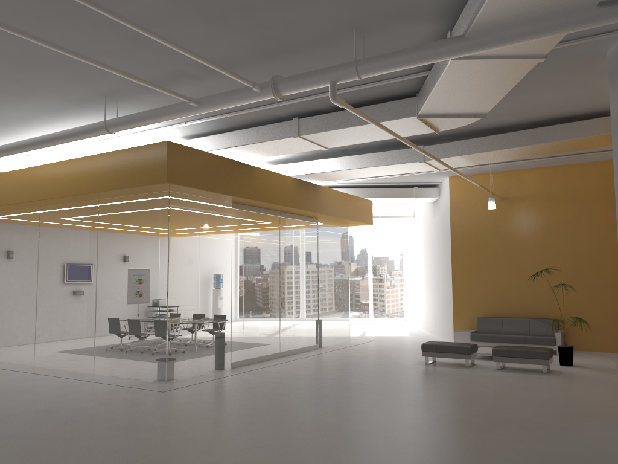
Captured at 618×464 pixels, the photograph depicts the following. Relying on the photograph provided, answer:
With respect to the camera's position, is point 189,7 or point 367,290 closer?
point 189,7

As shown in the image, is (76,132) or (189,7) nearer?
(189,7)

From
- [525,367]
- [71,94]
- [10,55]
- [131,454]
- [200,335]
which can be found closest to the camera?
[131,454]

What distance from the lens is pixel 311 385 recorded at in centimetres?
880

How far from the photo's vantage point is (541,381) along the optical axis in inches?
354

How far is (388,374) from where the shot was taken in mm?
9761

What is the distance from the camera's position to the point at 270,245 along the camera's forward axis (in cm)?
1185

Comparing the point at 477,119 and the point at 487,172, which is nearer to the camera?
the point at 477,119

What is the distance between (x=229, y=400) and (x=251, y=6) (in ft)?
17.3

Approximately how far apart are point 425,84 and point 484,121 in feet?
8.94

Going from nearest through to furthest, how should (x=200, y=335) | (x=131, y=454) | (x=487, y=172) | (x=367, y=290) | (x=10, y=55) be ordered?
(x=131, y=454), (x=10, y=55), (x=200, y=335), (x=487, y=172), (x=367, y=290)

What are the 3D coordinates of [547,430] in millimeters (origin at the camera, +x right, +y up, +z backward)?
(2712, -2258, -6095)

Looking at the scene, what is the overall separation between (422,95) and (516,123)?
307 cm

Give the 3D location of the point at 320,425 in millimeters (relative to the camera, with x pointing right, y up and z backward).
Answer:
(140, -2296, -6354)

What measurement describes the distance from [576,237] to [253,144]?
8.37 meters

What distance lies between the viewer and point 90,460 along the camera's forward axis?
5184mm

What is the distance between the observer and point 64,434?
238 inches

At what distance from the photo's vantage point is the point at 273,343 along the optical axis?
11.8m

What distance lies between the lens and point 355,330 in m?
18.1

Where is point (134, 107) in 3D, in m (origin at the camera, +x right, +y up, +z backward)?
(-2.82, 2.00, -8.63)

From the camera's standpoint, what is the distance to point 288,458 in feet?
17.1

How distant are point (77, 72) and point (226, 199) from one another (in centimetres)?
382

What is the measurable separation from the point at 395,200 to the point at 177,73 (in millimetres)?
10117
